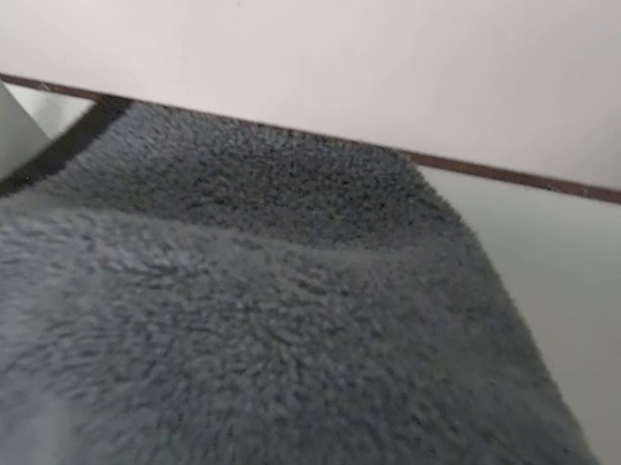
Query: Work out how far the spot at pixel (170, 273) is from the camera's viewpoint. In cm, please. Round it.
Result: 11 cm
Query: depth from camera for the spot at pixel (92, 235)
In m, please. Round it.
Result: 0.11 m
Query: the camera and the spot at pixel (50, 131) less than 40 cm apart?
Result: yes
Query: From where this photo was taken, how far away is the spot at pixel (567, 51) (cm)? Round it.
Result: 10 cm
